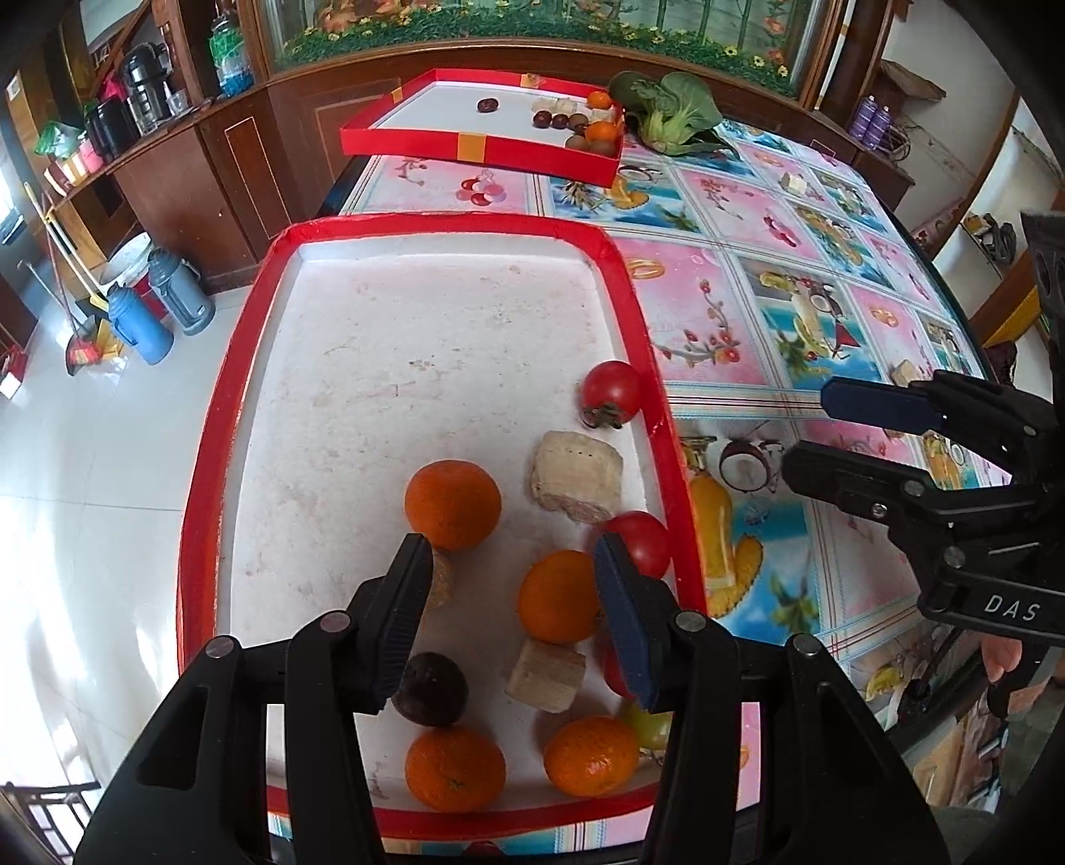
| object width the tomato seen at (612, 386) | 1.1 in |
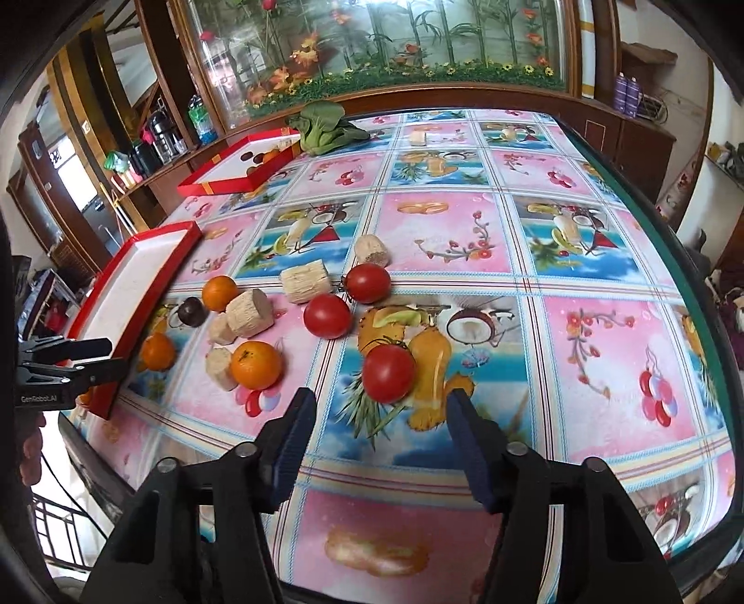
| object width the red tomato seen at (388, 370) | 1.2 in |
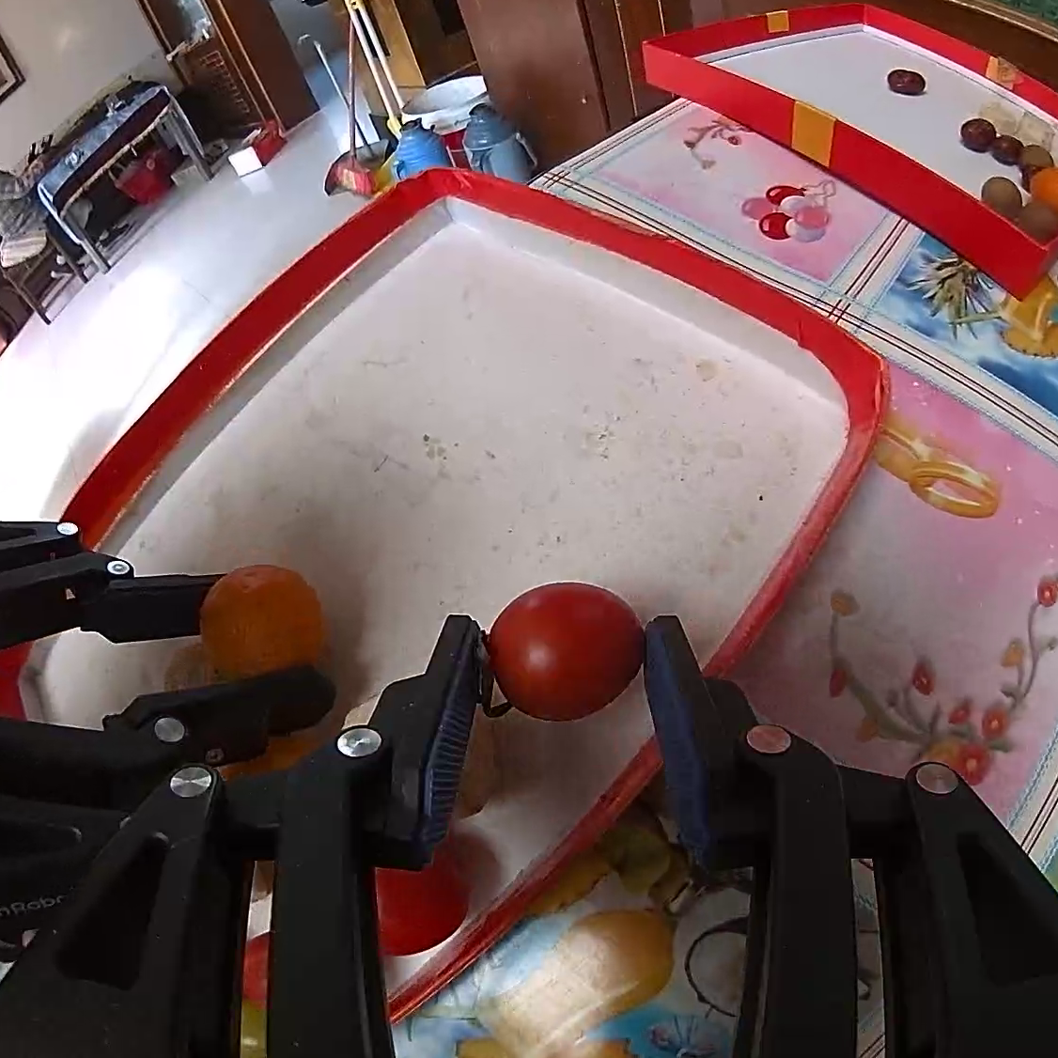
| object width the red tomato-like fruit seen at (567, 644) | 1.2 in |
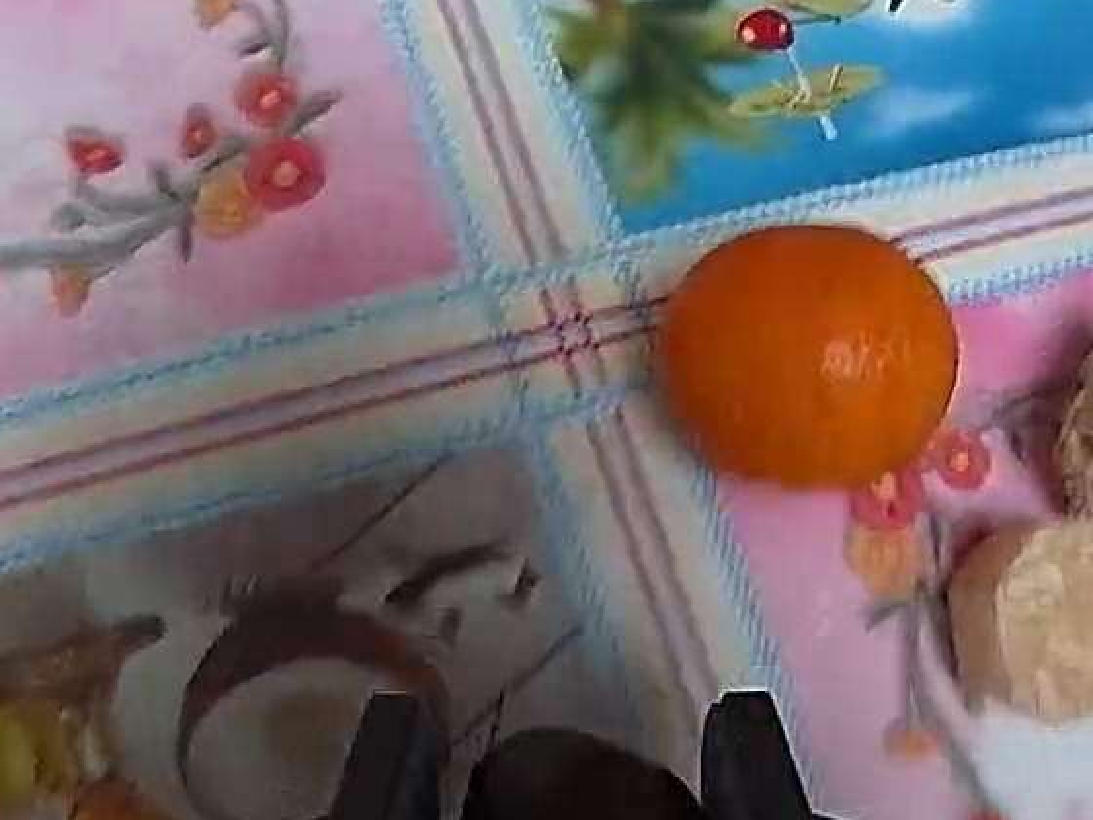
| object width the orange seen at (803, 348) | 1.4 in |
